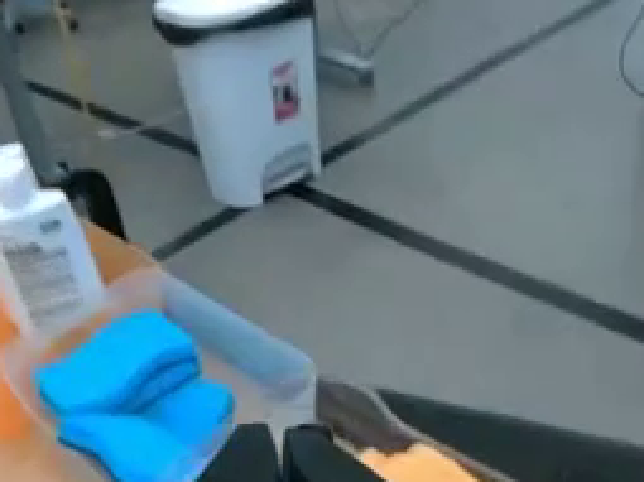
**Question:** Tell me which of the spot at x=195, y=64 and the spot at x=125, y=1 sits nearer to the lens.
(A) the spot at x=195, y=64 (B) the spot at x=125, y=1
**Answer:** A

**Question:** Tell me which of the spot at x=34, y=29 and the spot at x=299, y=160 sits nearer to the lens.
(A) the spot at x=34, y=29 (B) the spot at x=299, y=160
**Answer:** B

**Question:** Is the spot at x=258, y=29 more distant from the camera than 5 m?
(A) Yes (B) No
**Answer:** B

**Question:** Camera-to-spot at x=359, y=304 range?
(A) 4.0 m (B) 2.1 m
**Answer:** B

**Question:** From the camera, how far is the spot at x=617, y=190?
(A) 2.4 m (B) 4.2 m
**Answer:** A

